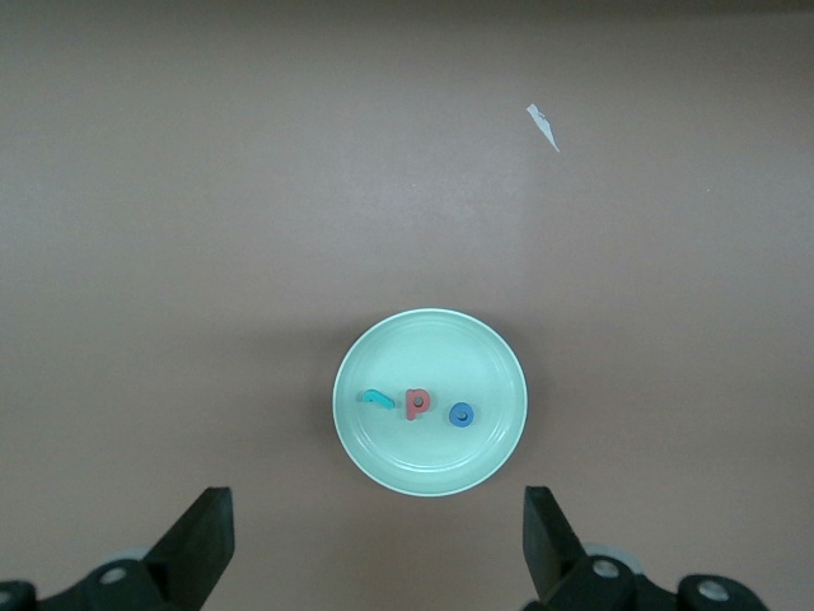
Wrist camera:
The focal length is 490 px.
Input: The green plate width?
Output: 196 mm
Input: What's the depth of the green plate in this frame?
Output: 513 mm
